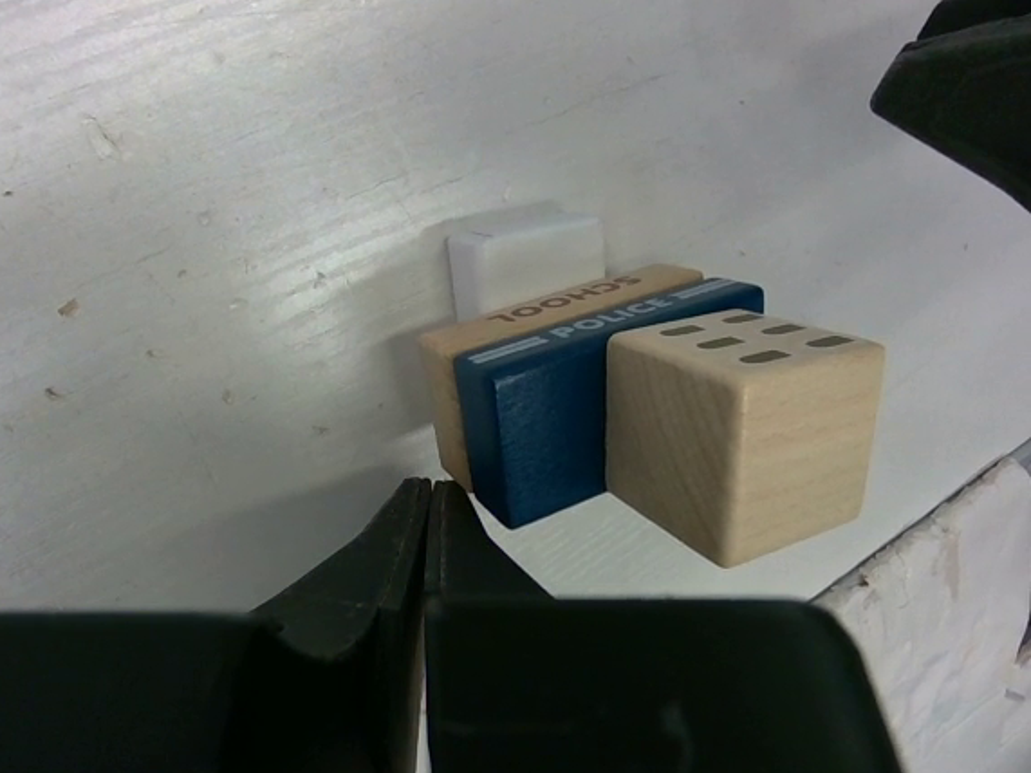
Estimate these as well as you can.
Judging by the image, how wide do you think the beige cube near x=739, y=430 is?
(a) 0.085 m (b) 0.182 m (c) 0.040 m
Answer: c
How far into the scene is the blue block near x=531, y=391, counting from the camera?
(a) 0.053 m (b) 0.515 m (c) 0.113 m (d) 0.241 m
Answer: c
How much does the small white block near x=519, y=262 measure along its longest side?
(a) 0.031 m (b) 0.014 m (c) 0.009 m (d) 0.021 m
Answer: a
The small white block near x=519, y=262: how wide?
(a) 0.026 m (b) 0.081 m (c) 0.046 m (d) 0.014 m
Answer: d
